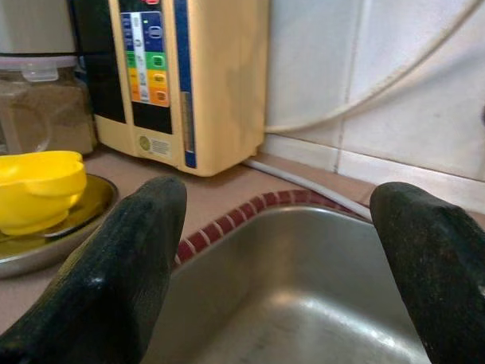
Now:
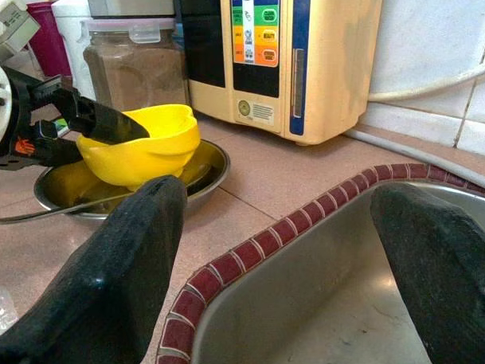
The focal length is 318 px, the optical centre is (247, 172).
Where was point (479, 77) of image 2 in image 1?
[345, 115]
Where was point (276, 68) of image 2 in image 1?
[168, 108]
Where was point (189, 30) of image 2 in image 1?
[92, 67]
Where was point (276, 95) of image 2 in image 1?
[171, 132]
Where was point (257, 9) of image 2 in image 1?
[147, 54]
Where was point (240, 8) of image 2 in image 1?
[132, 52]
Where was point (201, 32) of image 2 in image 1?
[100, 71]
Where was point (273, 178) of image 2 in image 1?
hidden
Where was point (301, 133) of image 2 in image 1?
[195, 166]
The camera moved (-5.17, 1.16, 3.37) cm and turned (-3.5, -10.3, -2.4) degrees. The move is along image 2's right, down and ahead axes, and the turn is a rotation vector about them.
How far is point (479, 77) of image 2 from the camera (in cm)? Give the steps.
In image 1: (345, 115)
Lens distortion: small
Without the rotation = (345, 115) rotated by (3.5, 10.3, 2.4) degrees = (417, 95)
Parallax in x = 417 − 479 = -62 px
Pixels from centre = 417 − 247 = 170 px
Depth = (focal length × move right − pixels from centre × move ahead) ÷ parallax = (318 × (-5.17) − 170 × 3.37) ÷ (-62) = (-1644.06 − 572.9) ÷ (-62) = -2216.96 ÷ (-62) = 35.8 cm
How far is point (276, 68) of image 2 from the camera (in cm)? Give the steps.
In image 1: (168, 108)
Lens distortion: small
Without the rotation = (168, 108) rotated by (3.5, 10.3, 2.4) degrees = (229, 87)
Parallax in x = 229 − 276 = -47 px
Pixels from centre = 229 − 247 = -18 px
Depth = (focal length × move right − pixels from centre × move ahead) ÷ parallax = (318 × (-5.17) − (-18) × 3.37) ÷ (-47) = (-1644.06 − (-60.66)) ÷ (-47) = -1583.4 ÷ (-47) = 33.7 cm
